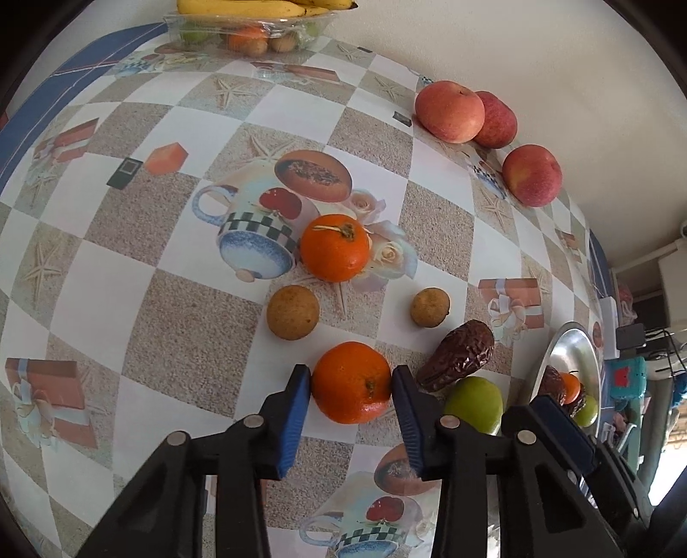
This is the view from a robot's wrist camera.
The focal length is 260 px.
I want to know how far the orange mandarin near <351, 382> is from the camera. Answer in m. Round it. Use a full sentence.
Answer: The distance between the lens and the orange mandarin near <351, 382> is 0.11 metres.
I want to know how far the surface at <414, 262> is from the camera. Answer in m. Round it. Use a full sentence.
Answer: The distance between the lens and the surface at <414, 262> is 0.17 metres.
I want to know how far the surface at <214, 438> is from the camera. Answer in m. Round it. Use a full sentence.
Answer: The distance between the lens and the surface at <214, 438> is 0.07 metres.
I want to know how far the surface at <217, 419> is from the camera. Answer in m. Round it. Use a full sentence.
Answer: The distance between the lens and the surface at <217, 419> is 0.11 metres.
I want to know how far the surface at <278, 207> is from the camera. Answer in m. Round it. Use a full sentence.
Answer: The distance between the lens and the surface at <278, 207> is 0.15 metres.
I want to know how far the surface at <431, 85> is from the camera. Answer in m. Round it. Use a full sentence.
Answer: The distance between the lens and the surface at <431, 85> is 0.18 metres.
